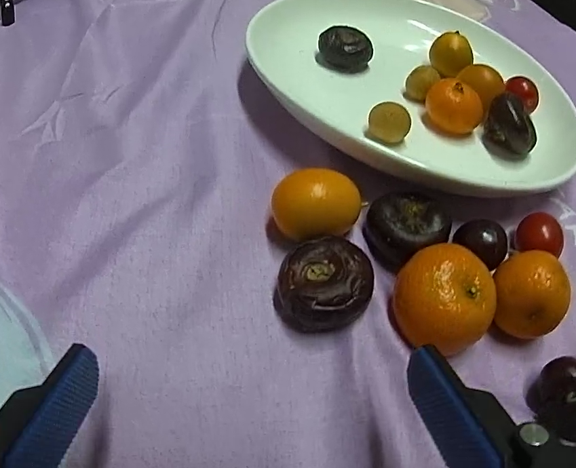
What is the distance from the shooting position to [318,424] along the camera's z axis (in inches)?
5.62

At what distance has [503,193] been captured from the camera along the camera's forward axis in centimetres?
19.5

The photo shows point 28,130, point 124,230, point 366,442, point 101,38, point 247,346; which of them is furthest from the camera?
point 101,38

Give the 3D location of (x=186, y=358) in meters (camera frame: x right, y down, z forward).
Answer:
(-0.039, 0.048, 0.153)

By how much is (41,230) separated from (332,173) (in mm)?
144

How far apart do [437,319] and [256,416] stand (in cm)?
7.5

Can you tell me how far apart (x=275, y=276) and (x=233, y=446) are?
75mm

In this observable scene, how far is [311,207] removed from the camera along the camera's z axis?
0.583 feet

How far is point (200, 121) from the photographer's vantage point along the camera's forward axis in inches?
9.54

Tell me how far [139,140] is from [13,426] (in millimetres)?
187

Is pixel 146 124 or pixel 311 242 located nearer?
pixel 311 242

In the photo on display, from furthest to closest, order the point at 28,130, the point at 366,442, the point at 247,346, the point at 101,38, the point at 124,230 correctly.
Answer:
the point at 101,38
the point at 28,130
the point at 124,230
the point at 247,346
the point at 366,442

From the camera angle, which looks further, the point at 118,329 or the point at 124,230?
the point at 124,230

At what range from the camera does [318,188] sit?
7.08 inches

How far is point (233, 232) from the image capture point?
0.192 m

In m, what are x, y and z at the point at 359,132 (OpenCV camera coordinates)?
(0.043, -0.060, 0.242)

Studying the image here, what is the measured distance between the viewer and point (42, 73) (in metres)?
0.275

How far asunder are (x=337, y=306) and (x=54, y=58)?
307 mm

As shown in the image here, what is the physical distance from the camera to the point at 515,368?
163 millimetres

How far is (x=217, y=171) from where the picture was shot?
0.217 metres

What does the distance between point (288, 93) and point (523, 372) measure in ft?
0.592

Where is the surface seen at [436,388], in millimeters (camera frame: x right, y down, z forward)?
(39, 40, 98)

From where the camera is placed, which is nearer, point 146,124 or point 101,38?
point 146,124
